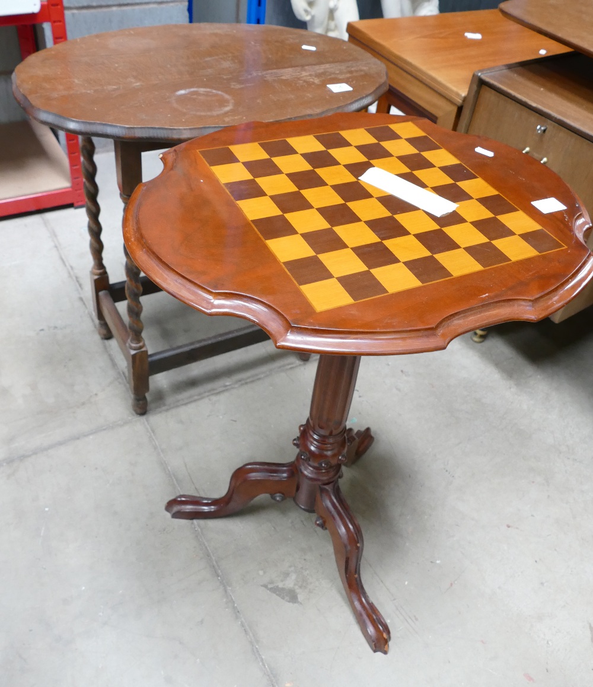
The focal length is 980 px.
How far is the carved foot at x=351, y=563 from me, looking through this camera? Report lengths in m.
=> 1.77
I'd like the distance from the camera to pixel x=284, y=240. Report lengths in m.
=> 1.45
Is the camera closer to pixel x=587, y=471 than to pixel x=533, y=238? Write 1 for yes and 0 for no.
=> 0
Estimate depth: pixel x=83, y=110. Report lengths in m.
=> 1.71
